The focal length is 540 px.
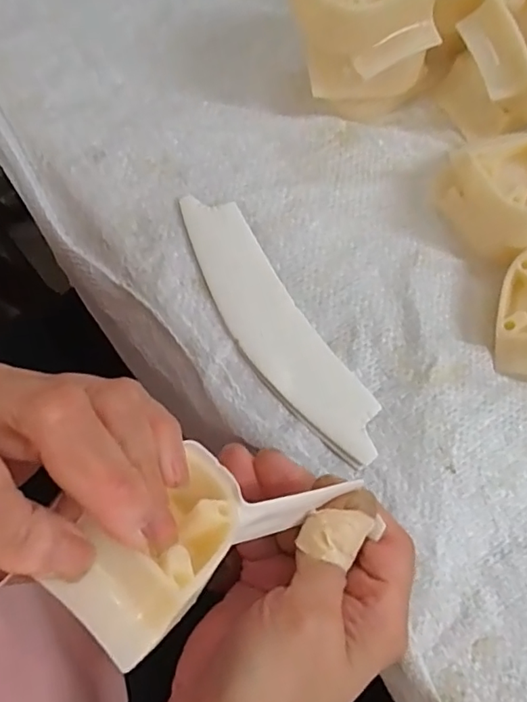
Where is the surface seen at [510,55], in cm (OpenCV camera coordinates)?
(11.8, -14.1, 25.2)

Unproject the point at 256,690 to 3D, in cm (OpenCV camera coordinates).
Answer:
(-0.2, 10.8, 17.4)

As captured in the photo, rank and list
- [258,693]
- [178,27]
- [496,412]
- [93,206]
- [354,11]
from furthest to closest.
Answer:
[178,27]
[93,206]
[496,412]
[354,11]
[258,693]

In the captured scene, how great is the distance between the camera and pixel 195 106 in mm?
299

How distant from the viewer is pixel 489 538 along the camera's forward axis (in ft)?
0.795

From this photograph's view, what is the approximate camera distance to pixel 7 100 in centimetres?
30.2

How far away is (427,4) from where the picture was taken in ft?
0.825

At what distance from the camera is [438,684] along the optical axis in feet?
0.760

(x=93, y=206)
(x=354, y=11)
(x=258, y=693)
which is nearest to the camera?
(x=258, y=693)

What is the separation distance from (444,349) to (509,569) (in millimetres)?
104

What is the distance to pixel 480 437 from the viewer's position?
9.92 inches

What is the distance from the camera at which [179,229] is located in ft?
0.927

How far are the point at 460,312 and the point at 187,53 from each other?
0.692 ft

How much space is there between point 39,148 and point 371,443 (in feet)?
0.763

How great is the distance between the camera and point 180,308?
272mm

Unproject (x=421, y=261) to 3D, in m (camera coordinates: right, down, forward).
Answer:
(0.082, -0.046, 0.277)

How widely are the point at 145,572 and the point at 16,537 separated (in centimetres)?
3.4

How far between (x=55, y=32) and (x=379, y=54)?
0.188m

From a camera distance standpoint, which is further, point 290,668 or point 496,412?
point 496,412

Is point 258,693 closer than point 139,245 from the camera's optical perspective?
Yes

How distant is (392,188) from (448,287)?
0.062 m

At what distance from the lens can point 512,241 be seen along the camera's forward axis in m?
0.253

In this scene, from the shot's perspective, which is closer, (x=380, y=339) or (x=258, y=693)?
(x=258, y=693)
